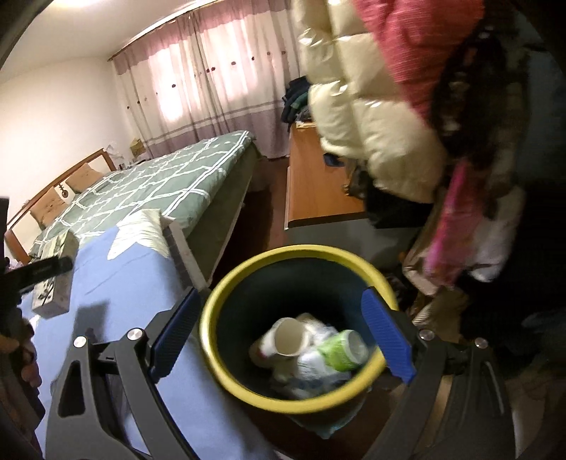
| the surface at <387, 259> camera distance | 67 cm |
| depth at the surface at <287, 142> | 269 cm |
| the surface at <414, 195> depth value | 23 cm |
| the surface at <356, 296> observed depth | 29 cm |
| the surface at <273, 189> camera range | 231 cm |
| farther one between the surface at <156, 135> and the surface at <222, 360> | the surface at <156, 135> |
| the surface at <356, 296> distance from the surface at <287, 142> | 272 cm |
